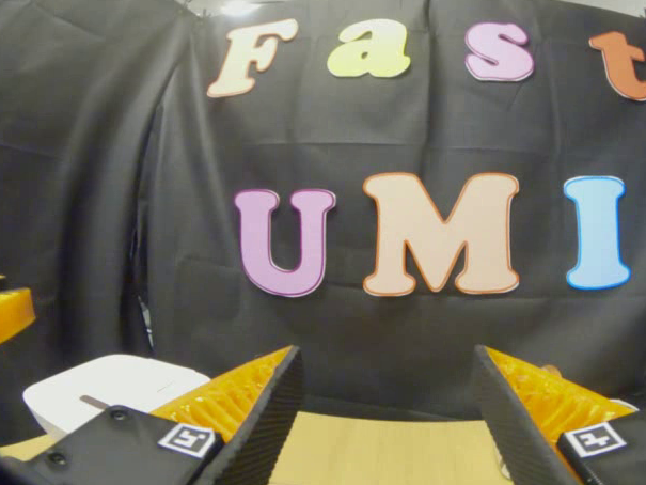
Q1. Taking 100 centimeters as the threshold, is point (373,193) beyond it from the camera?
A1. no

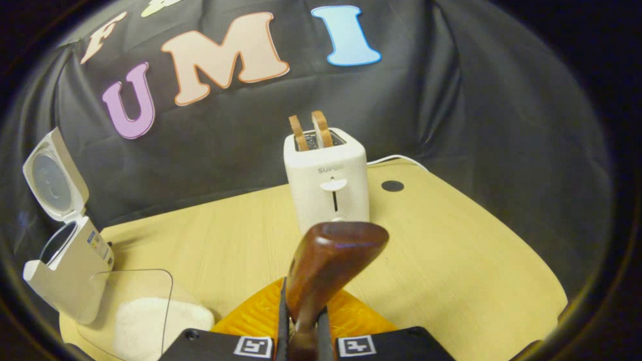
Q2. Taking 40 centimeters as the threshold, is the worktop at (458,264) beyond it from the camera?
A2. no

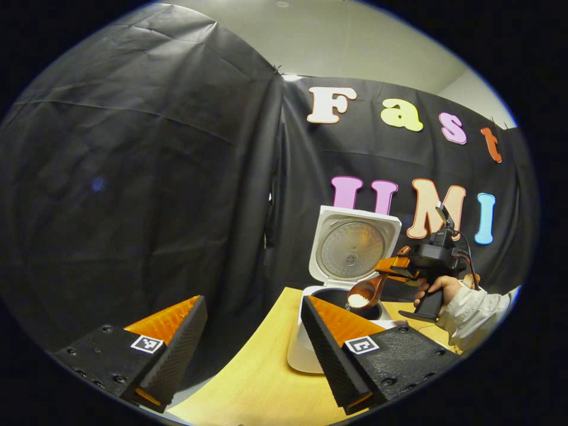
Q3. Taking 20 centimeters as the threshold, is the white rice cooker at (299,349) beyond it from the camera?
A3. yes

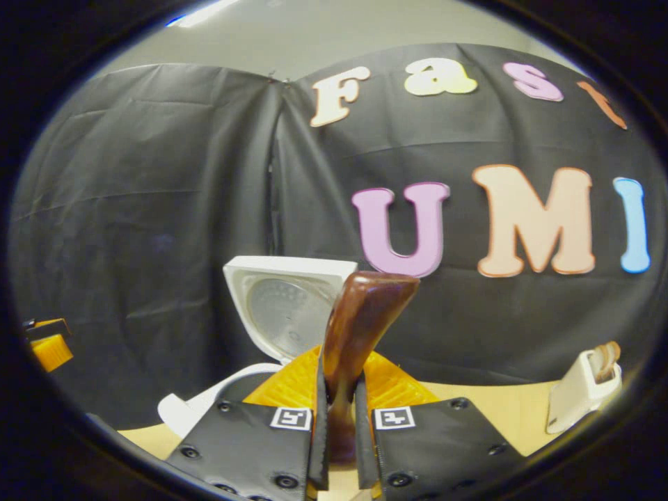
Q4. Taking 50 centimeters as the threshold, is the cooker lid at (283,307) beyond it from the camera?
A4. no

